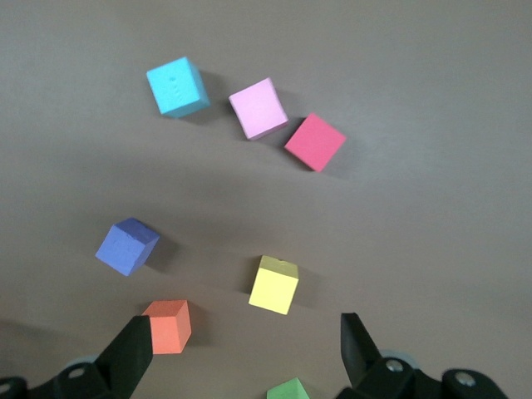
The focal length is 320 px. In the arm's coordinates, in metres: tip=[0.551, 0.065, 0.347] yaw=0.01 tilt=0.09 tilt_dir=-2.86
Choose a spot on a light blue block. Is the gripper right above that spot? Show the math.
Light blue block: pixel (176, 83)
Where the gripper would land: (277, 207)
Offset right in the image: about -0.132 m
Offset up in the image: about 0.180 m
Image right, in the arm's axes = (cos(yaw), sin(yaw)) = (cos(0.01), sin(0.01)) = (1.000, 0.010)
Image up, in the arm's axes = (-sin(yaw), cos(yaw)) = (-0.010, 1.000)
Move = offset right * image right + offset up * image up = -0.132 * (1.000, 0.010) + 0.180 * (-0.010, 1.000) = (-0.134, 0.179) m
Target = tip + move = (0.551, 0.065) + (-0.134, 0.179) = (0.417, 0.244) m
Length of the move = sqrt((-0.134)^2 + 0.179^2) = 0.224 m
Lined up (within 0.02 m)? 0.224 >= 0.02, so no
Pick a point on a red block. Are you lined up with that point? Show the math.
Red block: pixel (169, 315)
Where the gripper would land: (277, 207)
Offset right in the image: about -0.167 m
Offset up in the image: about -0.158 m
Image right, in the arm's axes = (cos(yaw), sin(yaw)) = (cos(0.01), sin(0.01)) = (1.000, 0.010)
Image up, in the arm's axes = (-sin(yaw), cos(yaw)) = (-0.010, 1.000)
Move = offset right * image right + offset up * image up = -0.167 * (1.000, 0.010) + (-0.158) * (-0.010, 1.000) = (-0.165, -0.160) m
Target = tip + move = (0.551, 0.065) + (-0.165, -0.160) = (0.386, -0.095) m
Length of the move = sqrt((-0.165)^2 + (-0.160)^2) = 0.230 m
Lined up (within 0.02 m)? 0.230 >= 0.02, so no
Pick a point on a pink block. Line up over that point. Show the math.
Pink block: pixel (258, 107)
Where the gripper would land: (277, 207)
Offset right in the image: about -0.023 m
Offset up in the image: about 0.146 m
Image right, in the arm's axes = (cos(yaw), sin(yaw)) = (cos(0.01), sin(0.01)) = (1.000, 0.010)
Image up, in the arm's axes = (-sin(yaw), cos(yaw)) = (-0.010, 1.000)
Move = offset right * image right + offset up * image up = -0.023 * (1.000, 0.010) + 0.146 * (-0.010, 1.000) = (-0.024, 0.146) m
Target = tip + move = (0.551, 0.065) + (-0.024, 0.146) = (0.527, 0.211) m
Length of the move = sqrt((-0.024)^2 + 0.146^2) = 0.148 m
Lined up before the move (within 0.02 m)? 0.148 >= 0.02, so no
